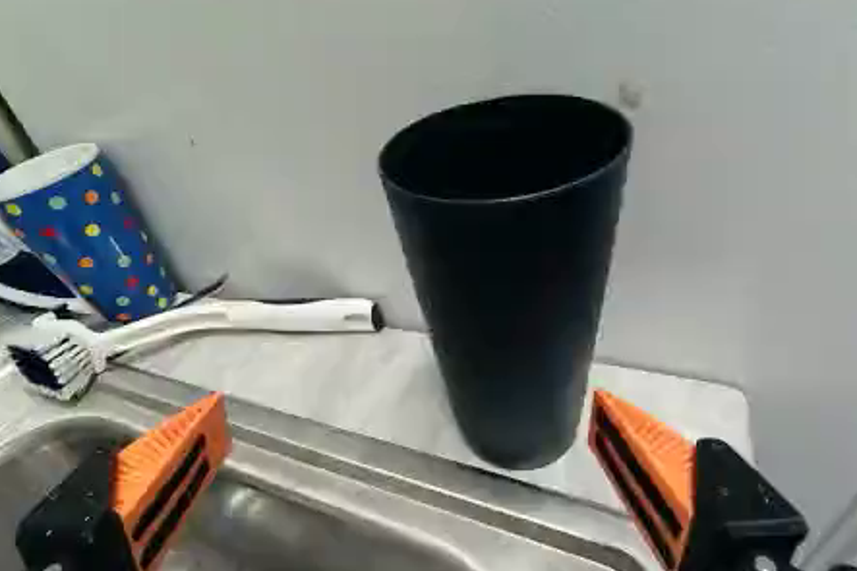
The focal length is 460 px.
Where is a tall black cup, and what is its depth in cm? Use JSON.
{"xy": [544, 235], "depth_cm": 14.2}
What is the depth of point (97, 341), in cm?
35.7
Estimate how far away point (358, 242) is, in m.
0.316
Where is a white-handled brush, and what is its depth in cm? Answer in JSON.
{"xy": [59, 355], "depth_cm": 33.6}
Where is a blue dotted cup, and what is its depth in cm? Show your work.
Position in the image: (62, 200)
Opposite edges: (52, 270), (126, 193)
Span in pixels = √((126 − 52)² + (270 − 193)²) = 107 px
Physical span ≈ 8.1 cm
Depth = focal length × physical span / span in pixels = 460 × 8.1 / 107 = 34.8 cm
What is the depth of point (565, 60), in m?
0.194
